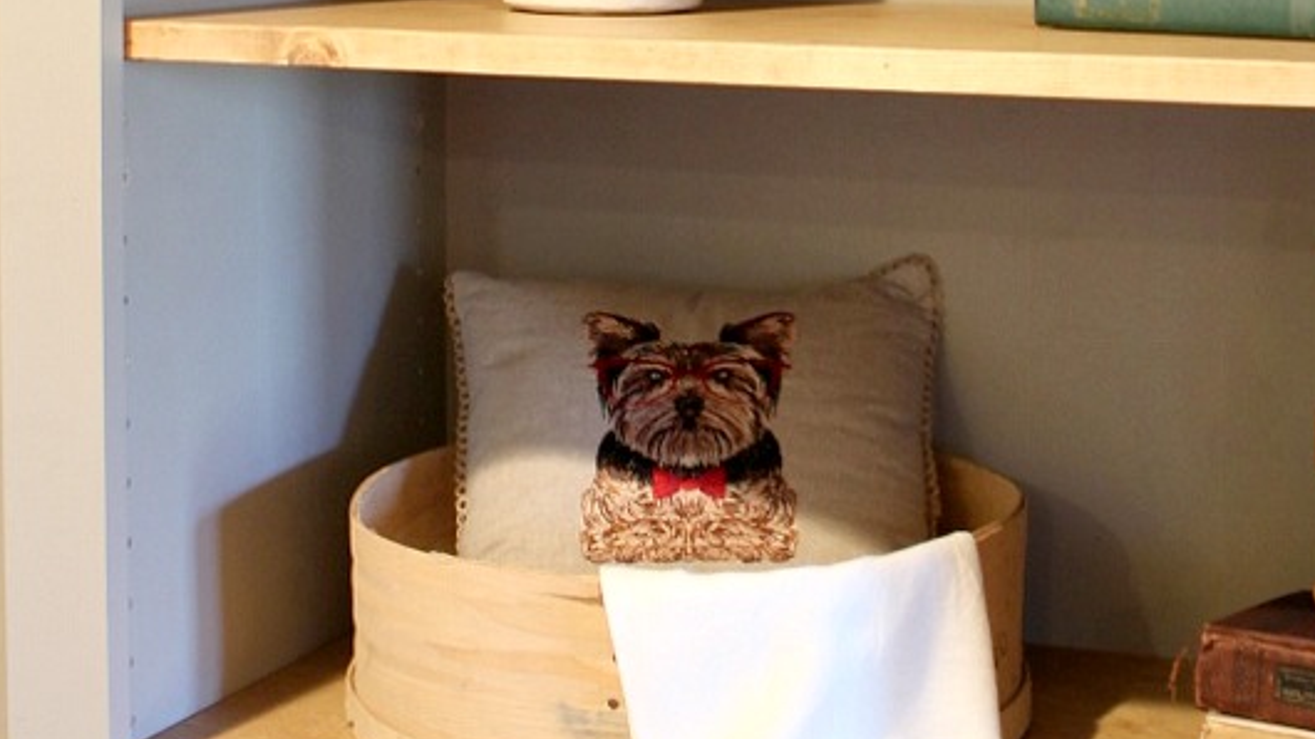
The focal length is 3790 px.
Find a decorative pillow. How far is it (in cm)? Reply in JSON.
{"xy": [690, 420], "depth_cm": 198.3}
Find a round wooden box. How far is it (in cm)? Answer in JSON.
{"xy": [549, 650], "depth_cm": 182.1}
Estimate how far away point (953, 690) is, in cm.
182.2
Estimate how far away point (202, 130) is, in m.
1.945
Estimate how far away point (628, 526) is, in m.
1.959
